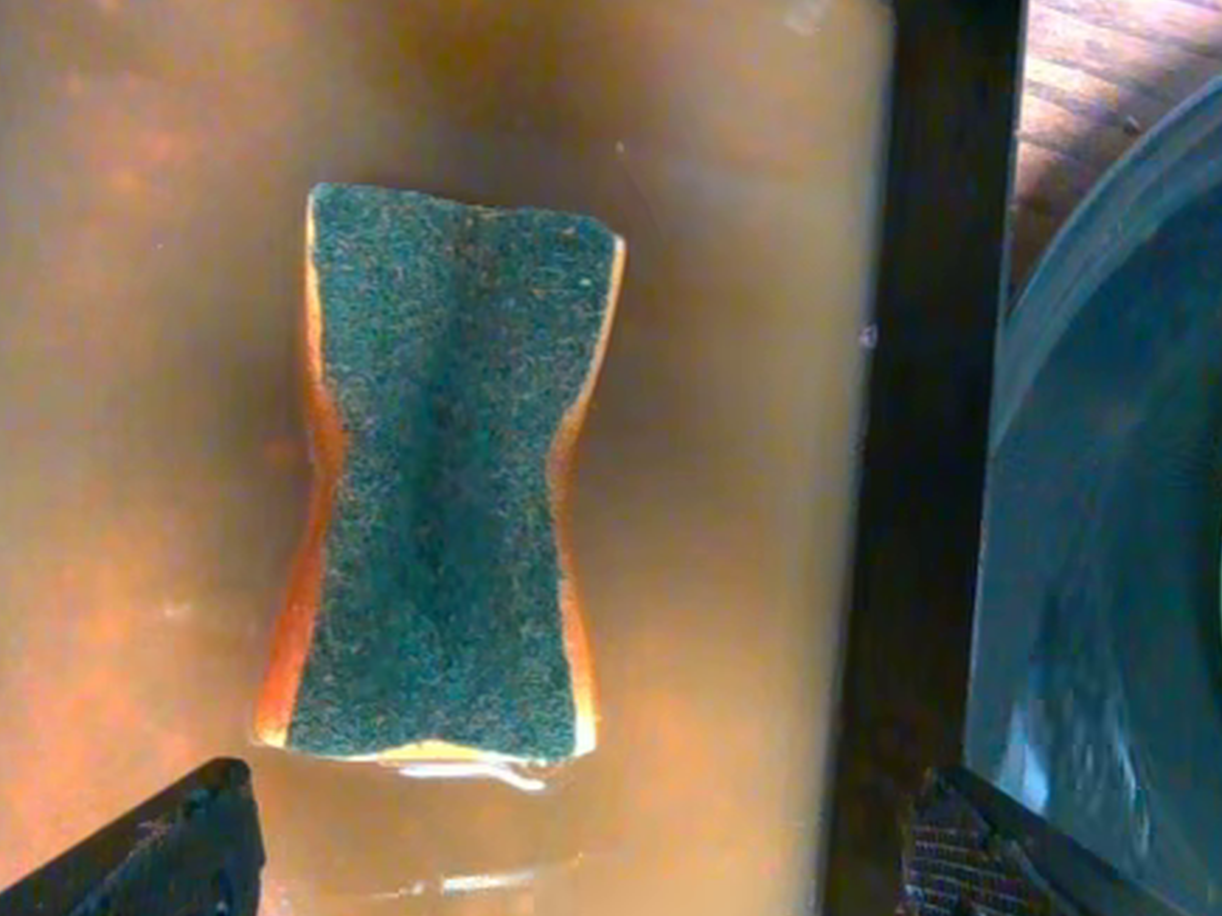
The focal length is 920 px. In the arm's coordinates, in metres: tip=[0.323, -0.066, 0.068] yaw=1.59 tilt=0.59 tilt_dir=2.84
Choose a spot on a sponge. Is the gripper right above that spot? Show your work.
Sponge: at (431, 650)
Spot straight below the gripper: (518, 738)
Gap right in the picture ≈ -0.014 m
Gap up in the picture ≈ 0.013 m
Picture right, in the arm's axes = (cos(yaw), sin(yaw)) = (cos(1.59), sin(1.59)) = (-0.019, 1.000)
Picture up, in the arm's axes = (-sin(yaw), cos(yaw)) = (-1.000, -0.019)
Move = gap right * picture right + gap up * picture up = -0.014 * (-0.019, 1.000) + 0.013 * (-1.000, -0.019) = (-0.013, -0.014) m
Target = tip + move = (0.323, -0.066) + (-0.013, -0.014) = (0.310, -0.080) m
Length of the move = sqrt((-0.013)^2 + (-0.014)^2) = 0.019 m
Lined up (within 0.02 m)? 0.019 < 0.02, so yes
